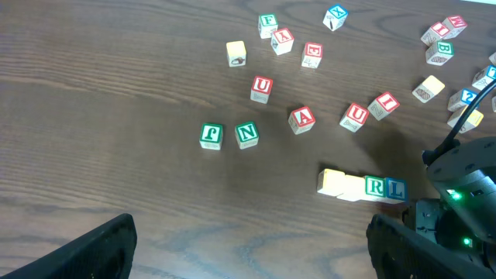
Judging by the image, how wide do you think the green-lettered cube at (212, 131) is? Just about 0.031 metres.
